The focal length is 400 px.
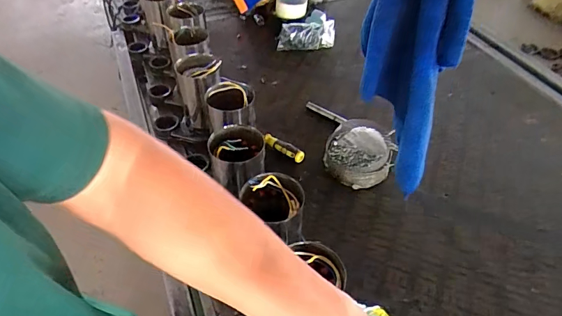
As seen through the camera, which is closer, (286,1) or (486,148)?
(486,148)

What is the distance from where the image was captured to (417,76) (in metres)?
0.445

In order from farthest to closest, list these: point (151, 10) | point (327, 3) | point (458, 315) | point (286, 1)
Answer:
1. point (327, 3)
2. point (286, 1)
3. point (151, 10)
4. point (458, 315)

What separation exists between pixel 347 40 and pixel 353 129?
0.425m

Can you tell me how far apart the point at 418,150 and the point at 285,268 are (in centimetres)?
22.9

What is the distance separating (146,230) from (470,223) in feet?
2.062

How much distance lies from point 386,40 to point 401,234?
39.6cm

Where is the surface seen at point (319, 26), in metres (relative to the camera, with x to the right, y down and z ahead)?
(0.115, -0.390, 1.187)

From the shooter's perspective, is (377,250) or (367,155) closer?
(377,250)

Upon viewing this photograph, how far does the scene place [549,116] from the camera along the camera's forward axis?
99.4cm

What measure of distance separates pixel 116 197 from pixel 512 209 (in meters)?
0.738

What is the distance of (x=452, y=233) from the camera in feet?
2.382

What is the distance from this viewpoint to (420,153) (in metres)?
0.467

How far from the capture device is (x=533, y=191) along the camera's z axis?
0.811m

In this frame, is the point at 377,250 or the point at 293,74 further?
the point at 293,74

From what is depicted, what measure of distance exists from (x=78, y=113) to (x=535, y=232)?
2.546 ft

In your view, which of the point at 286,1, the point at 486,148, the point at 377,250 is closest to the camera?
the point at 377,250

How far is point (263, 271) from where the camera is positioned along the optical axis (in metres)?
0.321

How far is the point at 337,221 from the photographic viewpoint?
742 millimetres

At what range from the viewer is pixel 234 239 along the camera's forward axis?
1.057ft

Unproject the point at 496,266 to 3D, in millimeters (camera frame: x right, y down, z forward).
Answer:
(370, 186, 685)

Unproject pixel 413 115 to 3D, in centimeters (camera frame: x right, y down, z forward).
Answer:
(15.1, -4.8, 45.5)

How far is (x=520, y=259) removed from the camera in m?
0.692
